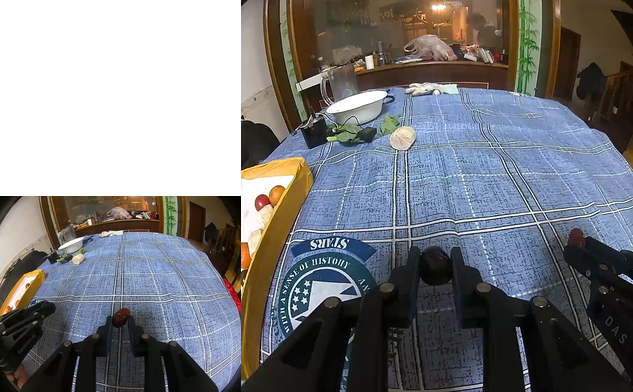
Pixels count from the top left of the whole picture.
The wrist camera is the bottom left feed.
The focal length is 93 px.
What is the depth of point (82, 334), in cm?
12.3
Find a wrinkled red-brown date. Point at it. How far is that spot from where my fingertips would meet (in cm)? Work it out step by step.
Where the fingertips would meet: pixel (119, 321), depth ≈ 12.9 cm
Wrinkled red-brown date: pixel (121, 317), depth ≈ 10.6 cm
Forward = object depth − fingertip depth = 10.6 − 12.9 = -2.3 cm
Right of the fingertips ≈ 0.1 cm
Down from the fingertips ≈ -1.1 cm
Distance = √(forward² + right² + down²) = √((-2.3)² + 0.1² + (-1.1)²) = 2.6 cm
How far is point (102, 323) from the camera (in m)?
0.13
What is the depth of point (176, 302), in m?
0.14
